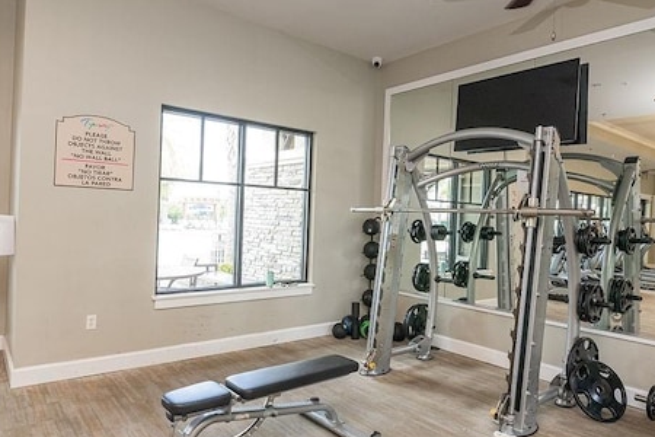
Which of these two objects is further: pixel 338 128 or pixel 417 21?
pixel 338 128

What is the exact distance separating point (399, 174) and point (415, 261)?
1.78 metres

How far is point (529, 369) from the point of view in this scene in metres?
3.09

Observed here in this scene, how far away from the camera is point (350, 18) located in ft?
15.7

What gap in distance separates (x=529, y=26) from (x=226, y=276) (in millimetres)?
3872

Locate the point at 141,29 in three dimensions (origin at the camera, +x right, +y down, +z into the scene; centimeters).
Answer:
(-166, -168, 429)

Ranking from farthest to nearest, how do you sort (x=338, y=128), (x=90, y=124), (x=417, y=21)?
(x=338, y=128)
(x=417, y=21)
(x=90, y=124)

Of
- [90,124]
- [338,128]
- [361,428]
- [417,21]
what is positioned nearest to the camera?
[361,428]

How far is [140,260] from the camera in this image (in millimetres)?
4314

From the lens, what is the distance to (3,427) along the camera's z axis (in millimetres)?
3013

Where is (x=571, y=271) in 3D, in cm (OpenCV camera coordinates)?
(182, 40, 349)

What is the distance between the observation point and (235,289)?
4944mm

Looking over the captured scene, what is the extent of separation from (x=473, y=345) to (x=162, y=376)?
10.0 feet

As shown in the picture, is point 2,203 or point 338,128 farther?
point 338,128

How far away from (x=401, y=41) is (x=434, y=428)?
4026mm

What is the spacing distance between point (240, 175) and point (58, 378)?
247 cm

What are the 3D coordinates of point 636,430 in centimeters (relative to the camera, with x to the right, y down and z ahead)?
(215, 148, 321)

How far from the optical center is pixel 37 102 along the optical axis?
3.80m

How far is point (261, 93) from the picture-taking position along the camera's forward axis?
5074 millimetres

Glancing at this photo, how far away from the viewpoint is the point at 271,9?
468cm

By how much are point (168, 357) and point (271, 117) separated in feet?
8.74

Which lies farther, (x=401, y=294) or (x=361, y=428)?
(x=401, y=294)

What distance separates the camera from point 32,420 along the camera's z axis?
123 inches
